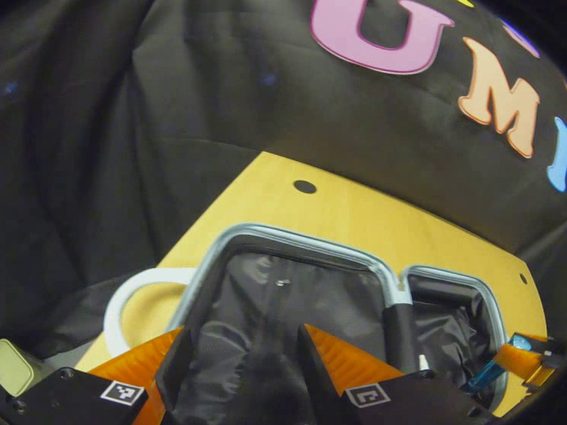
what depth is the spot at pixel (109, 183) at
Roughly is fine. 21 inches.
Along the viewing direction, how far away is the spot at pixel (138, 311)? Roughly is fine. 8 inches.
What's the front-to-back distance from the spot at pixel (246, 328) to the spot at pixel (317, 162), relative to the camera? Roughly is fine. 17 inches.
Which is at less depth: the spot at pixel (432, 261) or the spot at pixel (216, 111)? The spot at pixel (432, 261).
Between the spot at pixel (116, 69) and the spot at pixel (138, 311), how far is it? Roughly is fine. 23 inches.
